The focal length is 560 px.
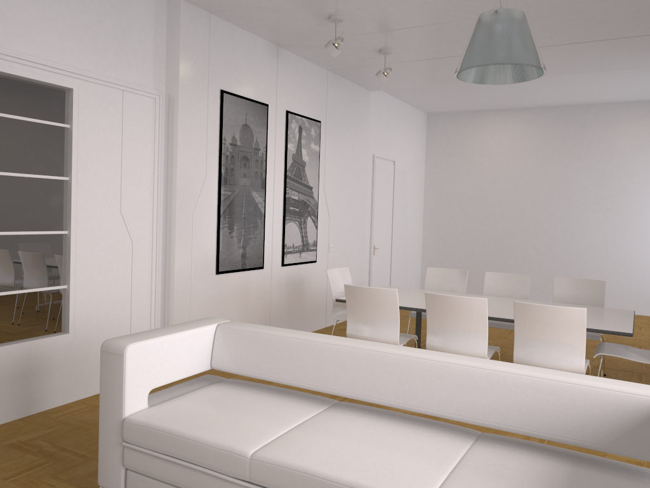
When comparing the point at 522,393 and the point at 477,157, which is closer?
the point at 522,393

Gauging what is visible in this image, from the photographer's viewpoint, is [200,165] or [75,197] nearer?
[75,197]

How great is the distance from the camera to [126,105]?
4.63 metres

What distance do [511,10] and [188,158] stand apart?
10.3 ft

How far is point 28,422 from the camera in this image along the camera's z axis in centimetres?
387

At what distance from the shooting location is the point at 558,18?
5.08 m

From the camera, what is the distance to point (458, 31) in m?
5.51

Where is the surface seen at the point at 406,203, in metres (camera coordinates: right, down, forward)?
(1.48, -0.53, 10.23)

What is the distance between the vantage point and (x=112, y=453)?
8.90 ft

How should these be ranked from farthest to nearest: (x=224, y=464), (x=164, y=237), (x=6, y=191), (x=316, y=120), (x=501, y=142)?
(x=501, y=142) → (x=316, y=120) → (x=164, y=237) → (x=6, y=191) → (x=224, y=464)

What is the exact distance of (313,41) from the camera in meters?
5.99

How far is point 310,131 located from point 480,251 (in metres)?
5.04

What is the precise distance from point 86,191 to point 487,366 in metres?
3.28

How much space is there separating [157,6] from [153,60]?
1.52 feet

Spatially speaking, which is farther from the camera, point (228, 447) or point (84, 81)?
point (84, 81)

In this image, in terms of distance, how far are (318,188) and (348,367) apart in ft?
14.8

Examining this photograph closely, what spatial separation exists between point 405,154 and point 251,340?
7.52 meters

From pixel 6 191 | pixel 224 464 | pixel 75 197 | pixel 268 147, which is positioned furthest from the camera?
pixel 268 147

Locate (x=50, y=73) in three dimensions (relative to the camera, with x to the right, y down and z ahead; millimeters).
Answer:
(-1967, -1137, 4033)

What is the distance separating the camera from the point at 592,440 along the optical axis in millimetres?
2237

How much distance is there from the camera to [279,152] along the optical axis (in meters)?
6.31

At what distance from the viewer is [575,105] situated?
31.7 ft

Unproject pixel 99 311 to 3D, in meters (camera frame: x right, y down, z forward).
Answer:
(-1.80, 0.63, 4.49)
